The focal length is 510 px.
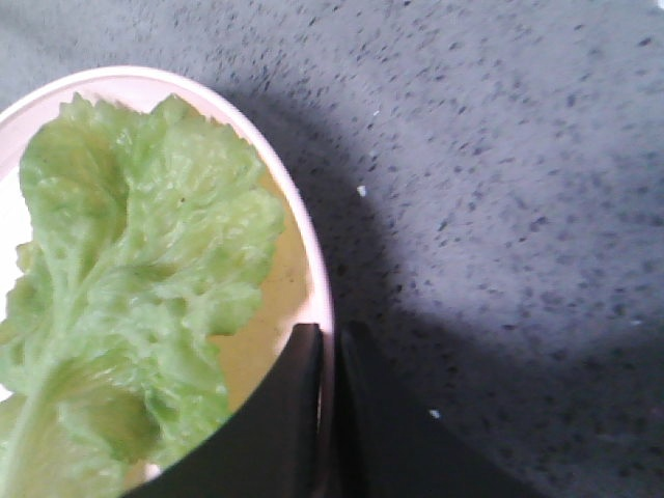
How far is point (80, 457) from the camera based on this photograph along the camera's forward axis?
140 millimetres

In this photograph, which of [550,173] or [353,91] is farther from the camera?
[353,91]

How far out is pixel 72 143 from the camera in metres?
0.17

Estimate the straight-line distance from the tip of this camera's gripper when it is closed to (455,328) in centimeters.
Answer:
3.3

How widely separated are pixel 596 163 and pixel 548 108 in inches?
0.78

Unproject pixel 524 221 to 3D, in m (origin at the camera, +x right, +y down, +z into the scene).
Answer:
(0.048, -0.003, 0.127)

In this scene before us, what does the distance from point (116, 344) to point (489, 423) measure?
100 millimetres

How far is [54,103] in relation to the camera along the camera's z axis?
18.4 cm

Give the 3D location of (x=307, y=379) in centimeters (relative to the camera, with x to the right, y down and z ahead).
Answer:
(-0.4, 2.6, 9.0)

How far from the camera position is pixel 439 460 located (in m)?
0.07

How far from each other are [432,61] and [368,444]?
12.2 cm

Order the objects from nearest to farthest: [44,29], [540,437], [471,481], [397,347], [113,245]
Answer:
[471,481], [540,437], [397,347], [113,245], [44,29]

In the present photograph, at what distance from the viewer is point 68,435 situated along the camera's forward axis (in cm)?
14.1

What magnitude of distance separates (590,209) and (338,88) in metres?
0.09

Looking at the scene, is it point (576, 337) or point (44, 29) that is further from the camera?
point (44, 29)

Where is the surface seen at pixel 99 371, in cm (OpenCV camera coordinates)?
(-6.4, 3.9, 14.5)

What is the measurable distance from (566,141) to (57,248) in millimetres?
149

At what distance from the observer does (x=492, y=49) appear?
0.15 meters

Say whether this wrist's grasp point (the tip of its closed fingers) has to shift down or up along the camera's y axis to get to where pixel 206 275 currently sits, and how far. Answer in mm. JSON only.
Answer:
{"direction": "up", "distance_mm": 19}

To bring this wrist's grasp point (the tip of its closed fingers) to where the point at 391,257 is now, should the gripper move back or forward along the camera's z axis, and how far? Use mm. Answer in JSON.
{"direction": "forward", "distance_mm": 25}

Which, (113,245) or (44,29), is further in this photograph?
(44,29)

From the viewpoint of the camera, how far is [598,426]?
10.7cm

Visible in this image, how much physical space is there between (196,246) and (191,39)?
0.434 ft

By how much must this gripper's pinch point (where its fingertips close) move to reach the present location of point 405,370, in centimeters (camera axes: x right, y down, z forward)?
(1.9, 0.5, 1.3)

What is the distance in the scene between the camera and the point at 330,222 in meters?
0.16

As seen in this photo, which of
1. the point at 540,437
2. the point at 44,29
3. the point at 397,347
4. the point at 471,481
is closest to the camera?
the point at 471,481

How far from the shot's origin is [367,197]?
15.6cm
